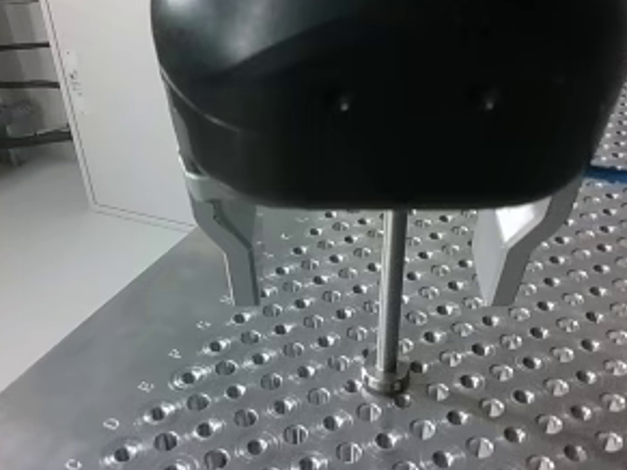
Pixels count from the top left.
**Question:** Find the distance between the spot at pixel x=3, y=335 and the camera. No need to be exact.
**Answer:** 1.36 m or so.

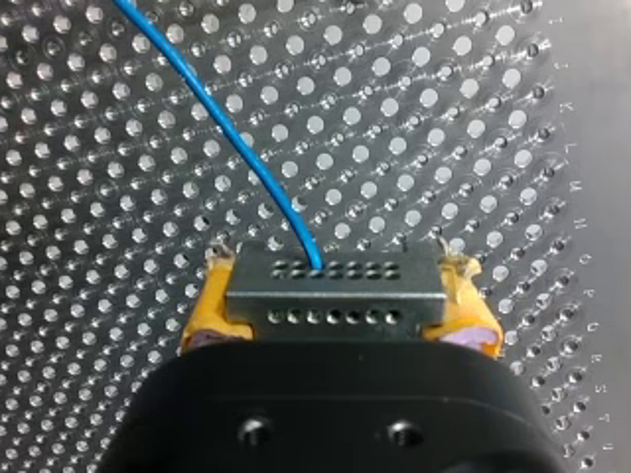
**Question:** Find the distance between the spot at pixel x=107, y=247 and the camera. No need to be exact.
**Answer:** 0.36 m or so.

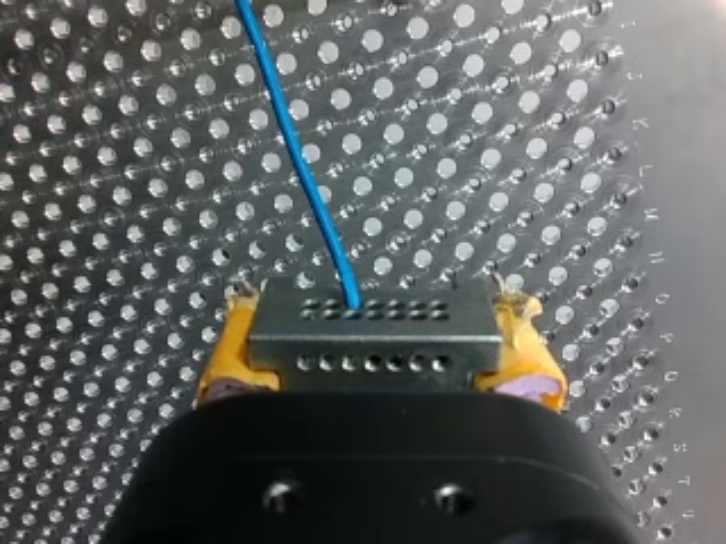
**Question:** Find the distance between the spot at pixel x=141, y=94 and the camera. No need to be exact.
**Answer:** 0.32 m or so.

